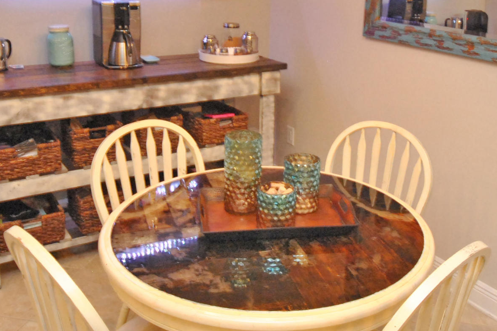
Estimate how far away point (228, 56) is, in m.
3.35
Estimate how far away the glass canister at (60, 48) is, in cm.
298.7
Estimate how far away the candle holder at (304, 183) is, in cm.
181.5
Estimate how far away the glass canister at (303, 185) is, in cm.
181.5
